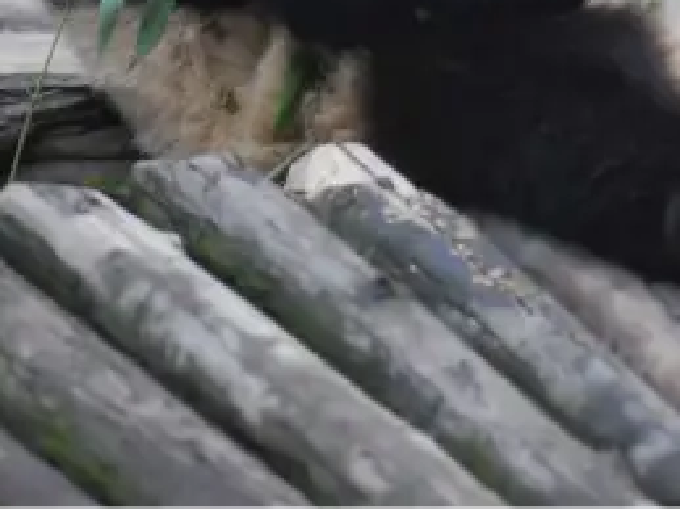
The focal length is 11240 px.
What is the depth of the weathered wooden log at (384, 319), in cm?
833.7
